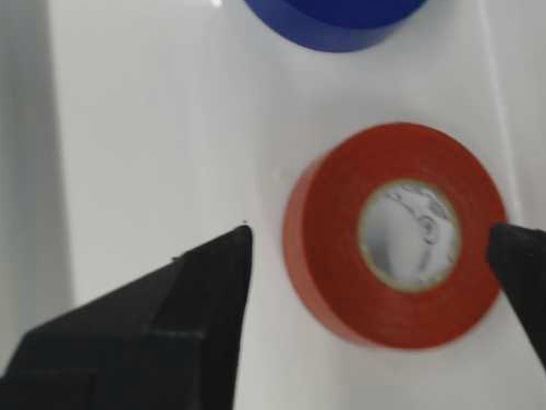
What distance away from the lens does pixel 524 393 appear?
25.6 cm

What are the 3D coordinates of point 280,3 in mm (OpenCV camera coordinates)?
(2, -67, 236)

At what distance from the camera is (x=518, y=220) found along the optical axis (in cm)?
26.6

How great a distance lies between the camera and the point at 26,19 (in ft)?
0.754

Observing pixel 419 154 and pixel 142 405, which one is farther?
pixel 419 154

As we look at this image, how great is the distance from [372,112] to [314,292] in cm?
7.5

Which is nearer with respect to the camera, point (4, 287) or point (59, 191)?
point (4, 287)

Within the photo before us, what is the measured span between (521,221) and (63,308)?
16.6 cm

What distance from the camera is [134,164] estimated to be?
23.2 cm

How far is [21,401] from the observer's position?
0.077 m

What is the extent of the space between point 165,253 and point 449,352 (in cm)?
10.6

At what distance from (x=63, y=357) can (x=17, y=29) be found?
0.563ft

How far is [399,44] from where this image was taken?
26.8cm

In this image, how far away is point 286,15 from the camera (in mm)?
241

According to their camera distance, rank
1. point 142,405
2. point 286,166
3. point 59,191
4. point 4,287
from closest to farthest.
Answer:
1. point 142,405
2. point 4,287
3. point 59,191
4. point 286,166

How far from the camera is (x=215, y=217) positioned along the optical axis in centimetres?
23.6

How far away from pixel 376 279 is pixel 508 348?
0.066 m

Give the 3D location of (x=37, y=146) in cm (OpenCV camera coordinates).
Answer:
(-7.5, -1.9, 22.3)

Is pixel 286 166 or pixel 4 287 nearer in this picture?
pixel 4 287

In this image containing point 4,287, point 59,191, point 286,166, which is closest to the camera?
point 4,287

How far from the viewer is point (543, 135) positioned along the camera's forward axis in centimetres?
26.0

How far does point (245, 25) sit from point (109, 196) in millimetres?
79

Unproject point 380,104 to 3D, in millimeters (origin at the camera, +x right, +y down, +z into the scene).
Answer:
(39, -37, 261)
